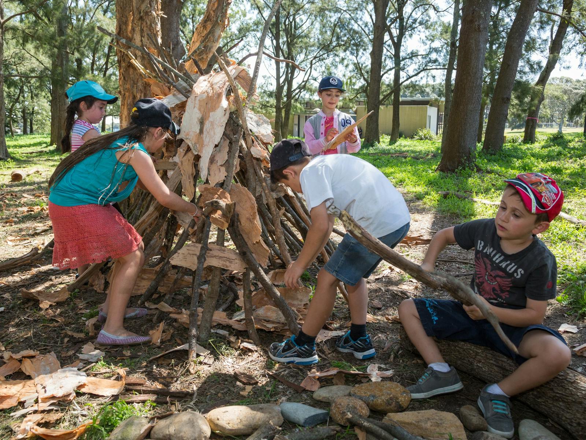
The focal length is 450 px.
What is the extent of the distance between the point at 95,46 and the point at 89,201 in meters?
22.9

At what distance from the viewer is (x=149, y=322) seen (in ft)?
10.1

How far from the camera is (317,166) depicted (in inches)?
88.3

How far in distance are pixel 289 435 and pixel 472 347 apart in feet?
3.62

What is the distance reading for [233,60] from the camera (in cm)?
402

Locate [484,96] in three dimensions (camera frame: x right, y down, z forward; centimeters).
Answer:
(824, -529, 1931)

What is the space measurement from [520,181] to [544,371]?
2.78 feet

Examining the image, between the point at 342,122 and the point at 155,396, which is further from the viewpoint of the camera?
the point at 342,122

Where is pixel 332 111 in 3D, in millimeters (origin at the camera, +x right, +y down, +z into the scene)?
(338, -940, 3891)

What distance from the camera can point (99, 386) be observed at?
228 cm

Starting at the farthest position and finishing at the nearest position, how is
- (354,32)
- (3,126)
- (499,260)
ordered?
1. (354,32)
2. (3,126)
3. (499,260)

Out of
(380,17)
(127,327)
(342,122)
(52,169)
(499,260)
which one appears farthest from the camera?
(380,17)

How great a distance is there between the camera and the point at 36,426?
1.93 metres

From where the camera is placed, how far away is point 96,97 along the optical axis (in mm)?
3420

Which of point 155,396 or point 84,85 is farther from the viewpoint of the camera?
point 84,85

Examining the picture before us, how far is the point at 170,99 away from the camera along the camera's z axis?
348 cm

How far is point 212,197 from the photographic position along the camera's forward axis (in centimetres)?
294

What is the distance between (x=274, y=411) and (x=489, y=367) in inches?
43.7

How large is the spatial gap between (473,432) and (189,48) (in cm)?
374

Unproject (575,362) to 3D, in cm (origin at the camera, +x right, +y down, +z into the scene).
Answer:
(158, 80, 252)

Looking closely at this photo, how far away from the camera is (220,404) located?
2.20 meters

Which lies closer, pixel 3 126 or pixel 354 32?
pixel 3 126

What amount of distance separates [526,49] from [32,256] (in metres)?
24.0
